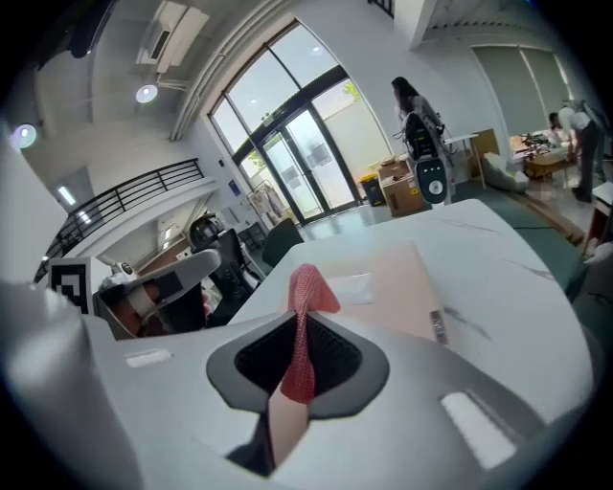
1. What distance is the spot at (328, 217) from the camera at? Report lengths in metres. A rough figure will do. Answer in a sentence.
The camera is separated from the spot at (328, 217) by 3.4 meters.
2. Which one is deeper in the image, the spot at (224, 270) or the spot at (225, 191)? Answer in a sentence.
Of the two, the spot at (225, 191) and the spot at (224, 270), the farther is the spot at (225, 191).
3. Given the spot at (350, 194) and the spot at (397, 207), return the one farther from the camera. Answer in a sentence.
Given the spot at (350, 194) and the spot at (397, 207), the farther one from the lens is the spot at (350, 194).
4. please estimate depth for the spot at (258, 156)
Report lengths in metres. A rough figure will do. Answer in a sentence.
The spot at (258, 156) appears at a camera distance of 3.3 meters.
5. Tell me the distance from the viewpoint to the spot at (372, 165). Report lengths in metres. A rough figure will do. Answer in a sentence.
Relative to the camera, the spot at (372, 165) sits at a depth of 2.4 meters.
